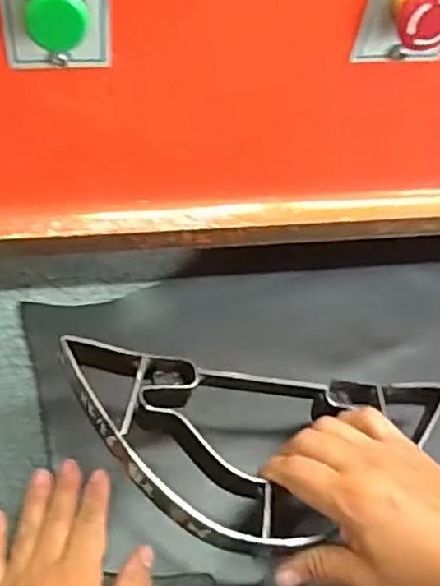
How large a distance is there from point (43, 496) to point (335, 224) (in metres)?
0.295

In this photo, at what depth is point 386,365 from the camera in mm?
521

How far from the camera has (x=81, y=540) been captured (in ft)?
1.248

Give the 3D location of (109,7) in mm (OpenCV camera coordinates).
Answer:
(-63, -160, 370)

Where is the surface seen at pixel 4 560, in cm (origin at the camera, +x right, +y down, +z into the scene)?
(-13.4, 16.6, 38.3)

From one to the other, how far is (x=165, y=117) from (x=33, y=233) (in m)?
0.131

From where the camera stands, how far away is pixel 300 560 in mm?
379

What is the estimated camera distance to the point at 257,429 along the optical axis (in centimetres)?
52.1

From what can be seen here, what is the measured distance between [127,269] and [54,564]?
253 mm

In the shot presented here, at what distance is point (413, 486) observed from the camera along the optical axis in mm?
358

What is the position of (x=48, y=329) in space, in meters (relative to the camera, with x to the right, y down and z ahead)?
(-0.136, 0.029, 0.500)

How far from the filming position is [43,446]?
0.445 meters

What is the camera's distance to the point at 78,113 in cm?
42.2

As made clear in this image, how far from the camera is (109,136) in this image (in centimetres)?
44.2

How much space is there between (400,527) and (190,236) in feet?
0.852

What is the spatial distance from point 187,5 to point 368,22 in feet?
0.371

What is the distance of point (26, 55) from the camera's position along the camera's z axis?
1.252ft
